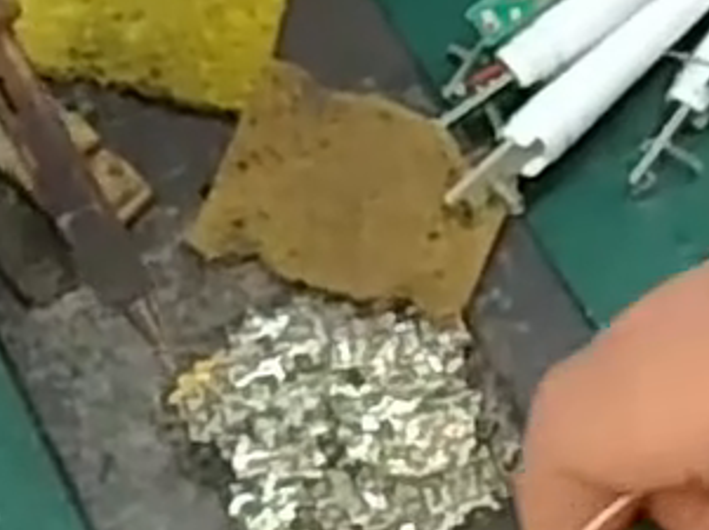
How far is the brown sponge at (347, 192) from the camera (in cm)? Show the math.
Opposite edges: (224, 156), (495, 248)
Actual size: about 5.5 cm
Size in the image = sqrt((495 - 224)^2 + (248 - 156)^2) = 286 px
Focal length: about 1630 px
Distance from the camera = focal length * actual size / size in the image = 1630 * 5.5 / 286 = 31.3 cm
